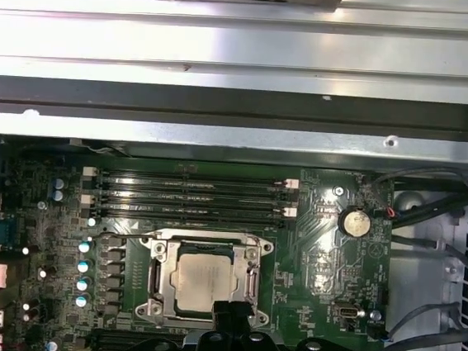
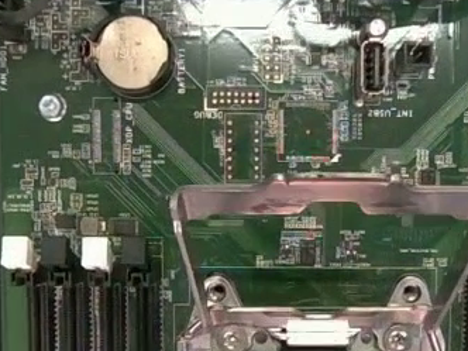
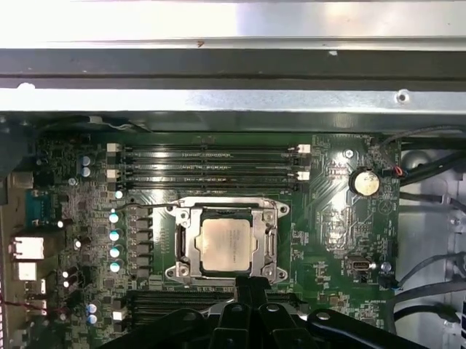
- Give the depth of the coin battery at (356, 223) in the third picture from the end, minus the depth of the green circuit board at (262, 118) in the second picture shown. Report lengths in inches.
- 3.5 inches
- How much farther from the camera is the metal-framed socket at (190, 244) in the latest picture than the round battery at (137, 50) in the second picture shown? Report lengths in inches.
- 3.4 inches
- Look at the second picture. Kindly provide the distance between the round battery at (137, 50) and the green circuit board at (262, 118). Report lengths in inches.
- 1.5 inches
